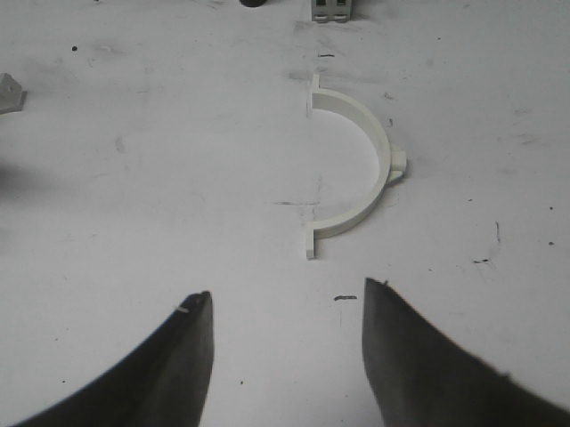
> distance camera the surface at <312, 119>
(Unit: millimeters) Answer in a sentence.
The surface at <312, 119> sits 365 mm from the camera.
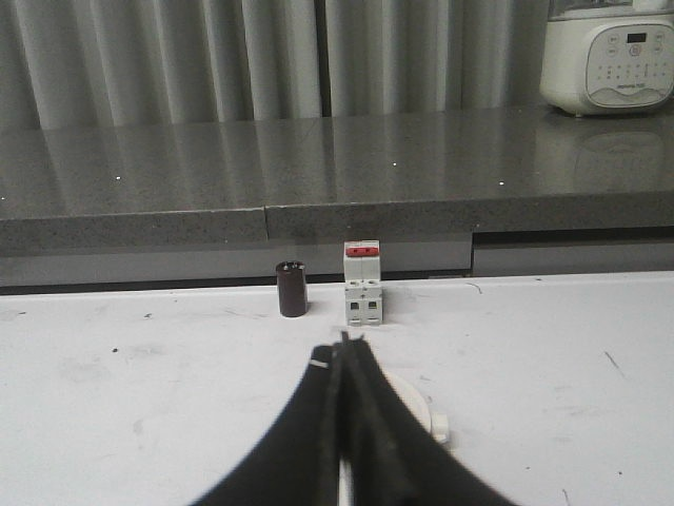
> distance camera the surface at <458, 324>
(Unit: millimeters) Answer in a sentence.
The surface at <458, 324> sits 498 mm from the camera.
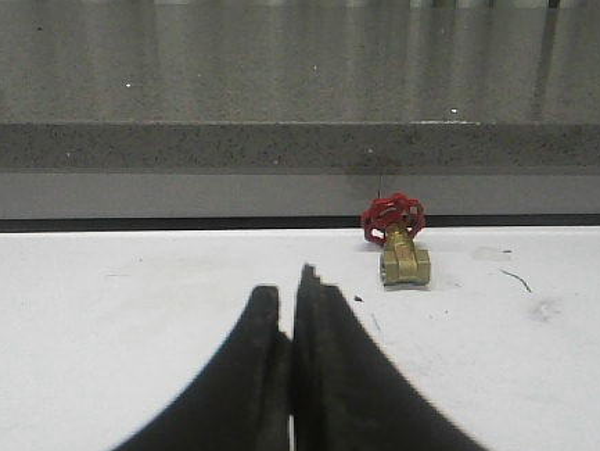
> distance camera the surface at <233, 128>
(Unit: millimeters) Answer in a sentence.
The surface at <233, 128> sits 546 mm from the camera.
